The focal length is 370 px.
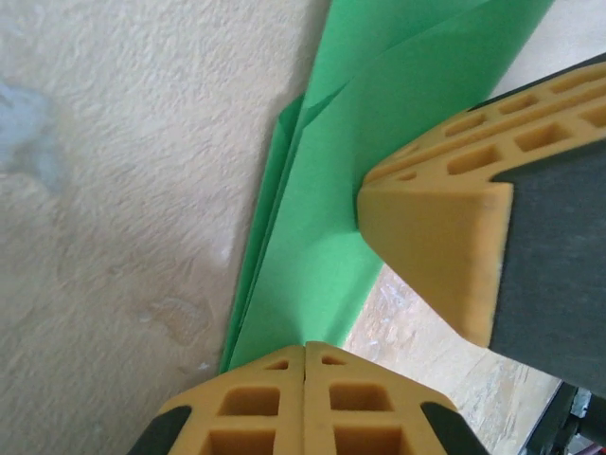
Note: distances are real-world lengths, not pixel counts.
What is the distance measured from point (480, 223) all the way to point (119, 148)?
6.0 centimetres

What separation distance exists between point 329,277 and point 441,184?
3.7 cm

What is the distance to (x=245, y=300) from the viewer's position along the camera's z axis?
80 mm

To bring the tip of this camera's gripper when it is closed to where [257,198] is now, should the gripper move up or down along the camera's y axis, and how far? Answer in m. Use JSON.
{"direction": "up", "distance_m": 0.040}

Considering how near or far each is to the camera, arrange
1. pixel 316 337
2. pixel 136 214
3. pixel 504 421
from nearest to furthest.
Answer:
pixel 136 214 < pixel 316 337 < pixel 504 421

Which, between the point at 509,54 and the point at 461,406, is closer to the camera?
the point at 509,54

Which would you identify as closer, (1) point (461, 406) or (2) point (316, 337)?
(2) point (316, 337)

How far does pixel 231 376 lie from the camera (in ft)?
0.24

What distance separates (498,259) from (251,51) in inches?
2.28

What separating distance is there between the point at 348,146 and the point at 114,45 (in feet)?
0.17

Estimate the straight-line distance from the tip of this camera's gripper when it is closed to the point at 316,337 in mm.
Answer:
7

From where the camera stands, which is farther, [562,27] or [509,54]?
[562,27]

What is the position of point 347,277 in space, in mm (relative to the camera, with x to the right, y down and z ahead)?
(13, 14, 98)

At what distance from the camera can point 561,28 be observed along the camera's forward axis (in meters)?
0.16

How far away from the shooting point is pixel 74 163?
0.177 feet

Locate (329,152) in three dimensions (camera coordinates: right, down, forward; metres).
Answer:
(0.007, -0.016, 0.083)

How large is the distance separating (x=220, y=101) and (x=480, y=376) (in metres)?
0.19

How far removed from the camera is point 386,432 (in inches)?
2.31

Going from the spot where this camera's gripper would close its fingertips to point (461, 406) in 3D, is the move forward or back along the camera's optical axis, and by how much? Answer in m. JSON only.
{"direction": "forward", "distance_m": 0.087}

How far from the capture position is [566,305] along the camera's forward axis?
64 millimetres

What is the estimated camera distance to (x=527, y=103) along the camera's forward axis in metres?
0.09

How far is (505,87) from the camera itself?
135 millimetres

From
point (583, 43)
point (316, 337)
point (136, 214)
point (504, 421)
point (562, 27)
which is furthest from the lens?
point (504, 421)

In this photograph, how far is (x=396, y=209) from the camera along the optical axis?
0.08 metres

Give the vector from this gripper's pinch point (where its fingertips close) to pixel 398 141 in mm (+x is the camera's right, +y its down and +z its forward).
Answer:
(25, -56, 3)

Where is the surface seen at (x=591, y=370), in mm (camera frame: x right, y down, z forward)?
(55, 27, 69)

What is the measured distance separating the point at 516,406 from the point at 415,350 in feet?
0.57
